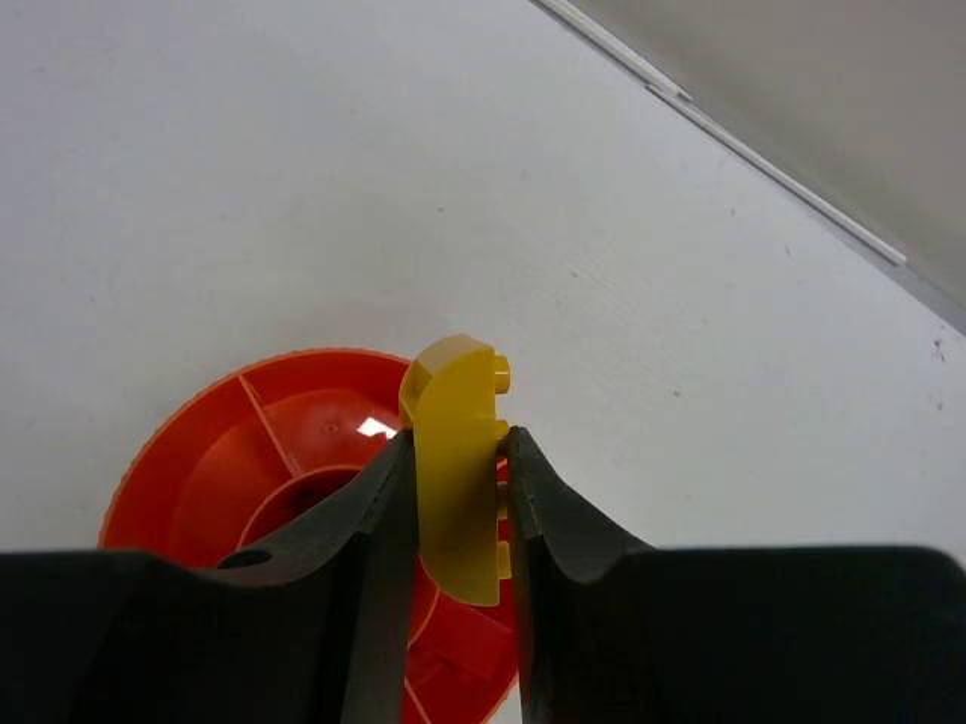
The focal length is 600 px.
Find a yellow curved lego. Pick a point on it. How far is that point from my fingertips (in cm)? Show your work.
Where the fingertips would meet: pixel (465, 443), depth ≈ 14.9 cm
Yellow curved lego: pixel (450, 385), depth ≈ 13.5 cm
Forward = object depth - fingertip depth = 13.5 - 14.9 = -1.4 cm
Right of the fingertips ≈ -0.3 cm
Down from the fingertips ≈ -1.5 cm
Distance = √(forward² + right² + down²) = √((-1.4)² + (-0.3)² + (-1.5)²) = 2.1 cm
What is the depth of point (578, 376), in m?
0.338
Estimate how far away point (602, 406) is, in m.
0.338
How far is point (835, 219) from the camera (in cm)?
41.8
